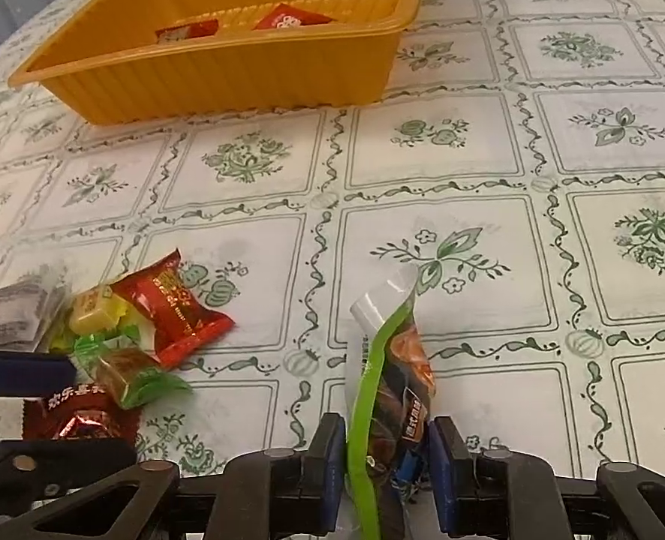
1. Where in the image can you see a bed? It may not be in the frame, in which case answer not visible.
not visible
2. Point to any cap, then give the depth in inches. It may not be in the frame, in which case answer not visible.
not visible
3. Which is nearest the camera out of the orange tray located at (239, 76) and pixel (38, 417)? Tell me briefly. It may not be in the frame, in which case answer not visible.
Going with pixel (38, 417).
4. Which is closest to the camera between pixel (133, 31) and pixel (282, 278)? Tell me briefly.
Pixel (282, 278) sits closer.
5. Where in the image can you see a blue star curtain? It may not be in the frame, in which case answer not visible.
not visible
